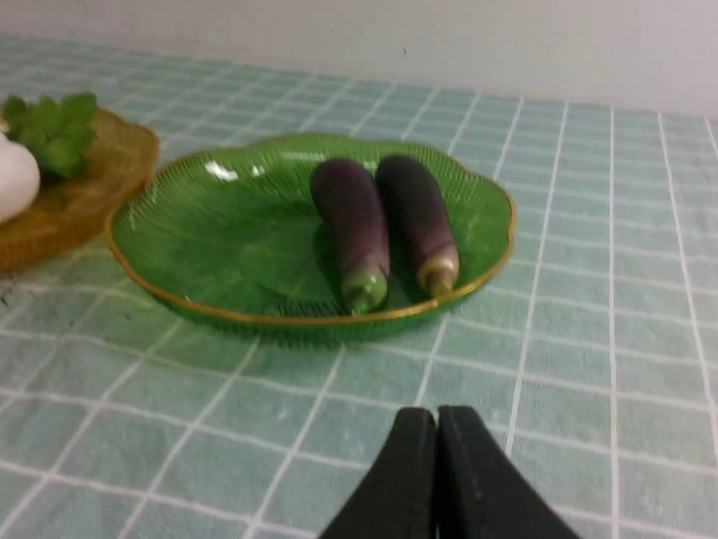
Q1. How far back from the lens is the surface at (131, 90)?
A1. 756 millimeters

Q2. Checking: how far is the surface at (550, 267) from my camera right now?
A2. 452 millimeters

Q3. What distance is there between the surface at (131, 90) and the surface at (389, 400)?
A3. 550 millimeters

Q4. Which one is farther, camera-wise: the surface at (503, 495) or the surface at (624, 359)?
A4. The surface at (624, 359)

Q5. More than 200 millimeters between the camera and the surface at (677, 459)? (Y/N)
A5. Y

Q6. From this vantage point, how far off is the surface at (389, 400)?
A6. 343 millimeters

